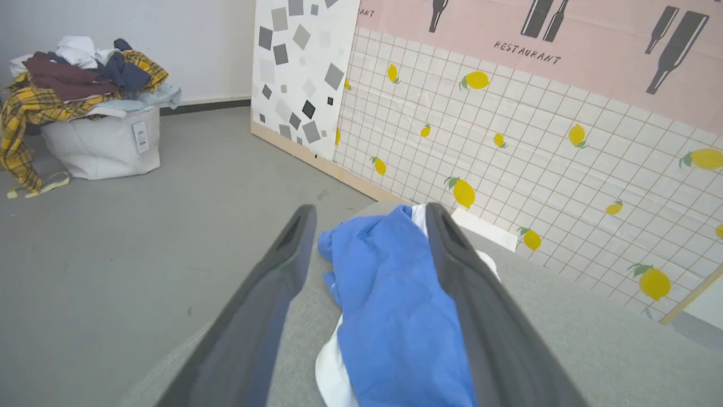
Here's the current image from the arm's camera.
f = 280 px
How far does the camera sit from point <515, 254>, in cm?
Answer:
About 44.0 cm
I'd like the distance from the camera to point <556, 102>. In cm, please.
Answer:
About 73.7 cm
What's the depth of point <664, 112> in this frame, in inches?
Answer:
About 24.6 in
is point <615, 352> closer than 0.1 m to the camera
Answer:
Nope
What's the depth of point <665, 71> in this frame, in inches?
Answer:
About 23.8 in
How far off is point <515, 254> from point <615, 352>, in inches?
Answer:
About 6.7 in
